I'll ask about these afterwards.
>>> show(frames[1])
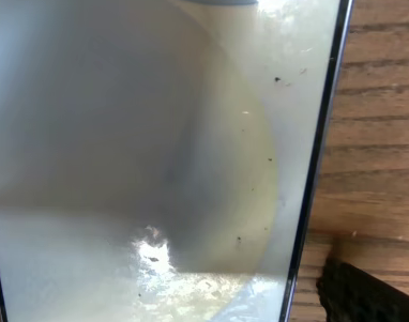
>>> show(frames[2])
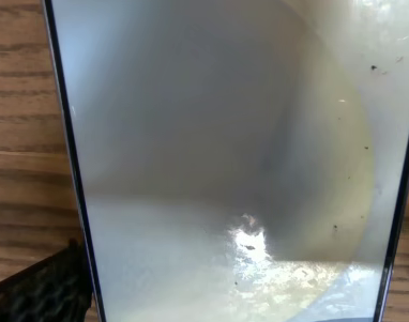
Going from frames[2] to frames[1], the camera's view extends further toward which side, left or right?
Right.
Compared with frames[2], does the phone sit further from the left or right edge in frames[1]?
Right.
